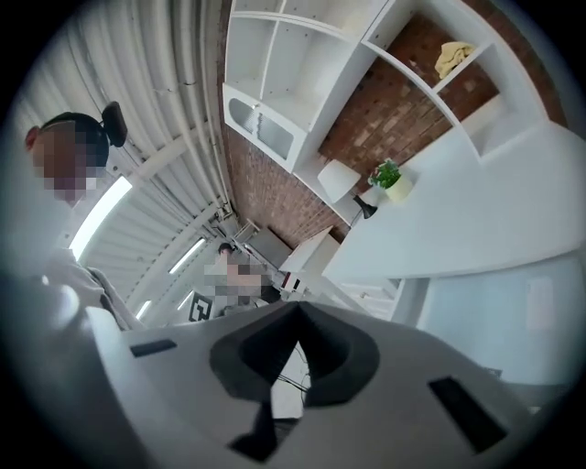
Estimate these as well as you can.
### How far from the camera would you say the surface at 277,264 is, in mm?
approximately 2500 mm

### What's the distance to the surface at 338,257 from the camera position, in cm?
approximately 68.5 cm

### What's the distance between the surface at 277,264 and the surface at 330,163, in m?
approximately 2.151 m

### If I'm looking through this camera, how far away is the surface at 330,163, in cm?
approximately 64.0 cm

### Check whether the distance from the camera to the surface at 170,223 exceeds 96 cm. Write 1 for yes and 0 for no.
1

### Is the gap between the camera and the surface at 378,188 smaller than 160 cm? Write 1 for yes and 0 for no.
1

